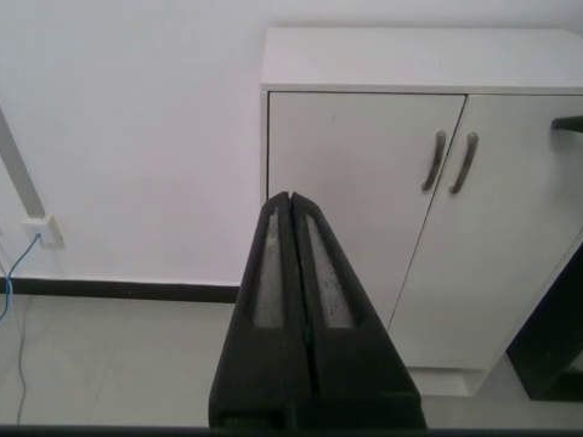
> What's the range from the camera to the cabinet seen at (x=441, y=62)?
[1] 0.409 metres [2] 0.621 metres
2
> How far off is the spot at pixel (x=197, y=305) from whoever took this picture?
[1] 0.790 metres [2] 1.279 metres [3] 0.489 metres
2
> How much distance separates the camera from the spot at pixel (x=84, y=47)?
[1] 0.463 metres [2] 0.782 metres [3] 0.273 metres
2
> depth check: the spot at pixel (x=526, y=410) beyond the spot at pixel (x=484, y=293)?
[1] No [2] Yes
2
> What's the camera's distance to the spot at pixel (x=80, y=334)?
[1] 0.609 metres [2] 0.317 metres [3] 1.171 metres
3
